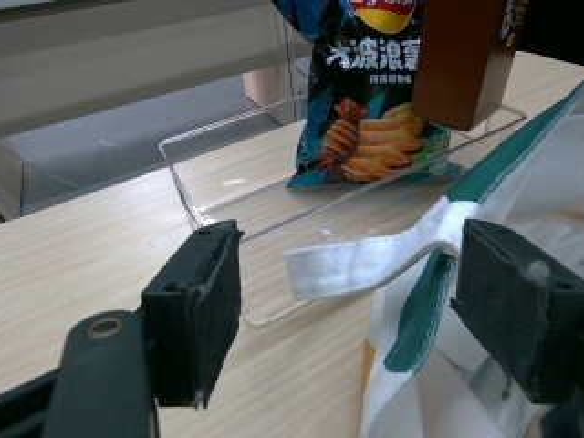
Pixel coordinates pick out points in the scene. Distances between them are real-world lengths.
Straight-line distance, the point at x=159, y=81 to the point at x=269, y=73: 0.5 m.
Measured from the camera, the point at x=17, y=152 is 1.9 m away.
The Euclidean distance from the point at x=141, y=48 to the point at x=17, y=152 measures 0.9 m.
